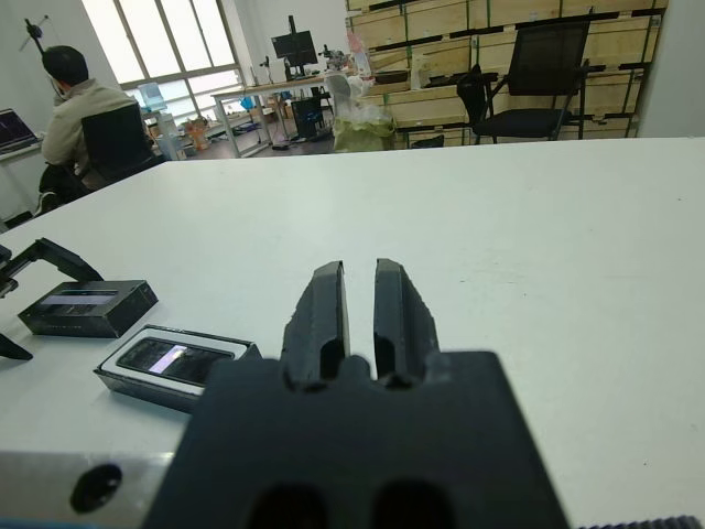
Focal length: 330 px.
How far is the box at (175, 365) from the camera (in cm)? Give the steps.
True span ≈ 5.6 cm
Edges: (167, 407), (183, 330)
Apparent span = √((183 - 167)² + (407 - 330)²) = 79 px
Distance from the camera = focal length · true span / apparent span = 330 · 5.6 / 79 = 23.4 cm
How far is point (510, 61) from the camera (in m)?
2.23
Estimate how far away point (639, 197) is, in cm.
35.6
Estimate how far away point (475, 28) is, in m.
2.28
